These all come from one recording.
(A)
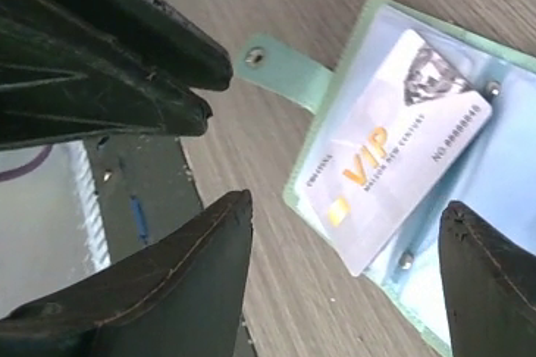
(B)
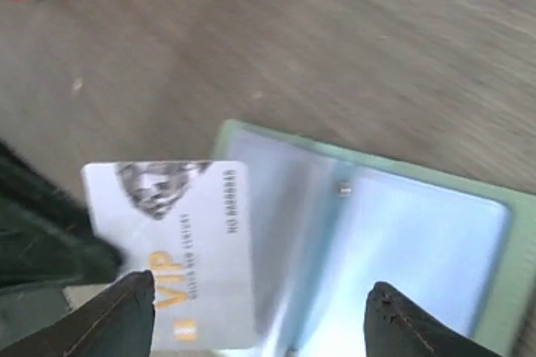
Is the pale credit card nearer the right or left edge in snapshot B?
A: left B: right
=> A
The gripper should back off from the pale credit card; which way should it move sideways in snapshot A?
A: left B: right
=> A
